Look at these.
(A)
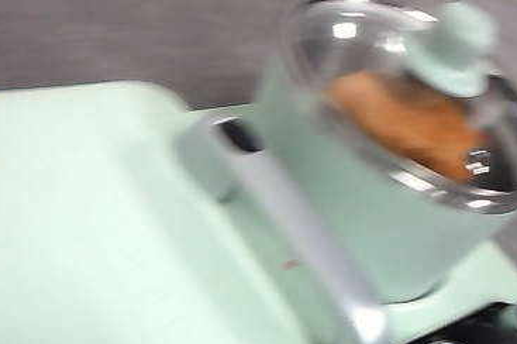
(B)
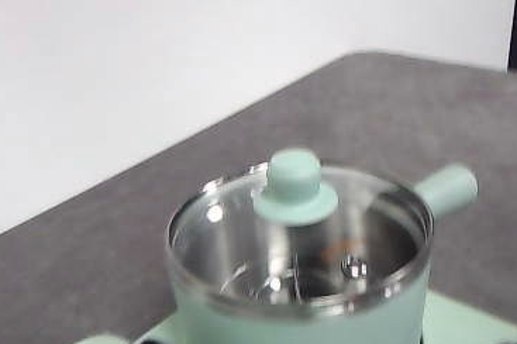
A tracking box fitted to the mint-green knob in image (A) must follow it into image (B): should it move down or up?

down

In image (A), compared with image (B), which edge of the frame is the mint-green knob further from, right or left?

left

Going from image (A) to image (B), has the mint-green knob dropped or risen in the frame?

dropped

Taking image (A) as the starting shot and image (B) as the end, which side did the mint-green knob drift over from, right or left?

right

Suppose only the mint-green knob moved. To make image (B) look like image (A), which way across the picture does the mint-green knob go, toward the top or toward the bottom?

toward the top

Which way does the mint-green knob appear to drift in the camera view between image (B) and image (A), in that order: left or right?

right

